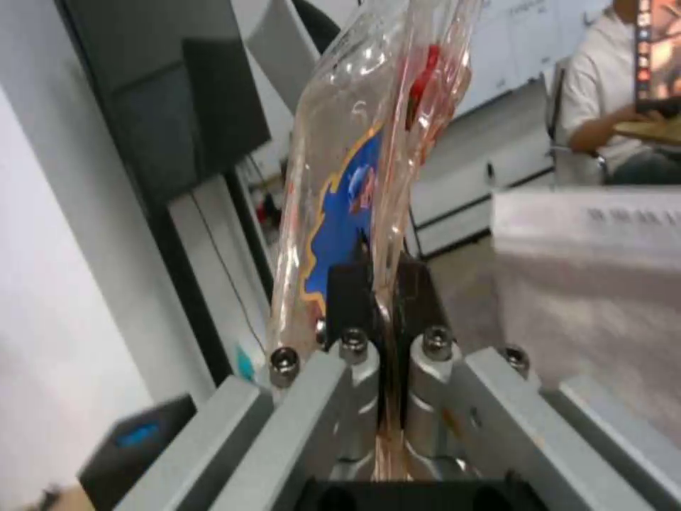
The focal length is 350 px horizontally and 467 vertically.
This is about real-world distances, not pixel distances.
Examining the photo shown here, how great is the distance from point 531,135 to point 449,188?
2.363 ft

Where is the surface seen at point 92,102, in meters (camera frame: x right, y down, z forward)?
(-0.590, -0.276, 0.815)

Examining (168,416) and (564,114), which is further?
(564,114)

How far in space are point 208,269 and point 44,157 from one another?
0.512 meters

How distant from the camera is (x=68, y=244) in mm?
702

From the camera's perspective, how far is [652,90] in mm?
947

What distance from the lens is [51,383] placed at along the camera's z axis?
780 mm

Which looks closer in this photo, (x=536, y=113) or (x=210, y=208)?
(x=210, y=208)

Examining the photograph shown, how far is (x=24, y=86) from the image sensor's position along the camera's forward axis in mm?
668

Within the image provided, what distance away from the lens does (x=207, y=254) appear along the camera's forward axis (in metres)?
1.137

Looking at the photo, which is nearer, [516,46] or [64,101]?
[64,101]

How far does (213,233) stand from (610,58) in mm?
1767

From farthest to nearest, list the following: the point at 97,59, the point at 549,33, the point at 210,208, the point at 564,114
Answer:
the point at 549,33, the point at 564,114, the point at 210,208, the point at 97,59

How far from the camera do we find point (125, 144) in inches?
27.69

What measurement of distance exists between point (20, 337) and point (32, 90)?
0.398 metres

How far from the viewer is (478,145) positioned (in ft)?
9.269

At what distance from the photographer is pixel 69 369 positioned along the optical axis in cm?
77.1

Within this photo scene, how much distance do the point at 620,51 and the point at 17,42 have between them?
206.8 centimetres

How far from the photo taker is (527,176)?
2879 mm

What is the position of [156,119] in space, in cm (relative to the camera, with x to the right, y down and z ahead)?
(-42.5, -23.8, 79.3)

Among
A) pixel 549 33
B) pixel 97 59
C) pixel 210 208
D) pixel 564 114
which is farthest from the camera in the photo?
pixel 549 33

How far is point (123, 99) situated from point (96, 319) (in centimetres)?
35.5

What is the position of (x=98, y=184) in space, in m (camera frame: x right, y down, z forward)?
(-0.549, -0.124, 0.781)
